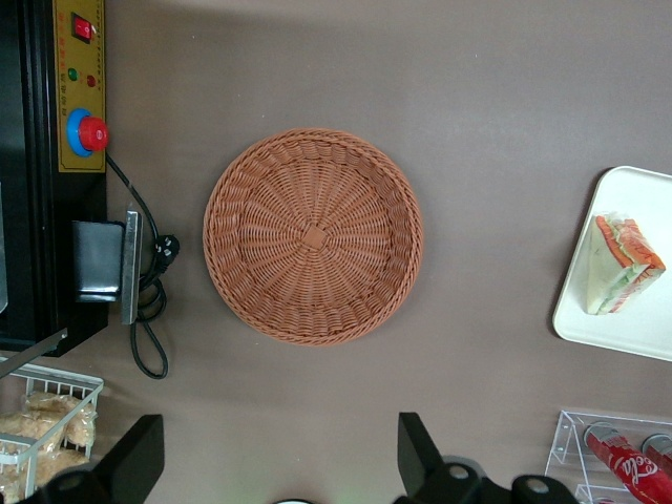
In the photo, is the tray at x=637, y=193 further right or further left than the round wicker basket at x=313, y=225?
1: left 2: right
2
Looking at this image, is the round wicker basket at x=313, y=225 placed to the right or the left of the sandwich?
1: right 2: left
2
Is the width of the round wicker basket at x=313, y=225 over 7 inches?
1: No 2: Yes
2
